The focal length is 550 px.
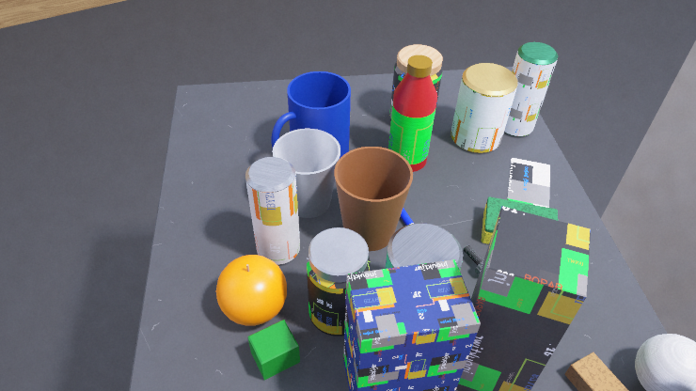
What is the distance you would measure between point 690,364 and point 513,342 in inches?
7.27

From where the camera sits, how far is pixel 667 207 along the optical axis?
43.22 inches

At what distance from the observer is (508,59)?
2.452 metres

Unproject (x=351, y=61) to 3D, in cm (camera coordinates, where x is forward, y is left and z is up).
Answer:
(241.9, -1.4, 58.8)

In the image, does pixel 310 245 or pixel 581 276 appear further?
pixel 310 245

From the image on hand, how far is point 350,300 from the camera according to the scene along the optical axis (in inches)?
18.31

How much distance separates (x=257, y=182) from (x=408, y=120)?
9.35 inches

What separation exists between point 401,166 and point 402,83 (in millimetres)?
120

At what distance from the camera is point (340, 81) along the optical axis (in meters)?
0.738

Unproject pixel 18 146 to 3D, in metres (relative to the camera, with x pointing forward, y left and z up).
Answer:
(1.999, 1.209, 0.181)

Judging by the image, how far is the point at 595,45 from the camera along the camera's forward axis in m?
2.545

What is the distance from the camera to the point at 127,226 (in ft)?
5.749

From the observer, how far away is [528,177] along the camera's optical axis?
775 mm

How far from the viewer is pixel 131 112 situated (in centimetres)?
214.7

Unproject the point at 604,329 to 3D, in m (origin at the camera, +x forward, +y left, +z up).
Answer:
(0.617, -0.280, -0.146)

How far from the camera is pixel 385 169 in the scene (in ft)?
2.199

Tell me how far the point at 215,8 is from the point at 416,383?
2571 millimetres

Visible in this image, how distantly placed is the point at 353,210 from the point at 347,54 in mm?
1949
